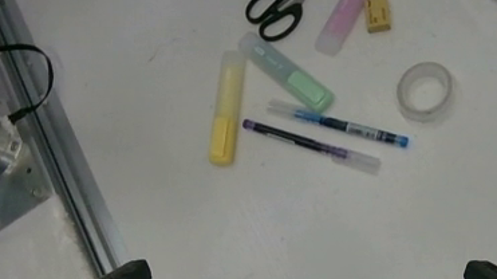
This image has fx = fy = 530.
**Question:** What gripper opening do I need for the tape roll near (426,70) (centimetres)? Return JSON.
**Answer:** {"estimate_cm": 4.9}

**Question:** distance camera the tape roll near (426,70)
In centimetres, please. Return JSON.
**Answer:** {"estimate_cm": 48.2}

